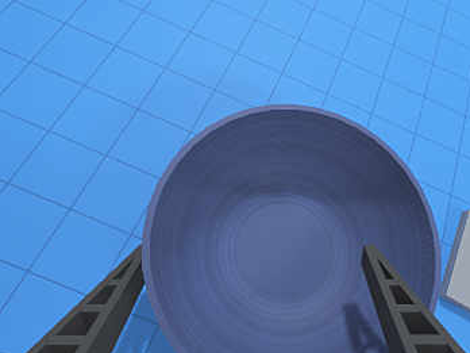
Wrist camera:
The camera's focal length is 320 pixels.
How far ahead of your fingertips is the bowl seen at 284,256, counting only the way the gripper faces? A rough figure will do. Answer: 2 centimetres.
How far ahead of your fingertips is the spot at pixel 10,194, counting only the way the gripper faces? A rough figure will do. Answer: 3 centimetres.
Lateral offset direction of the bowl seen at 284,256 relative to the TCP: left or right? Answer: Right.
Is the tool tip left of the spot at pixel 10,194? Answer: Nope.
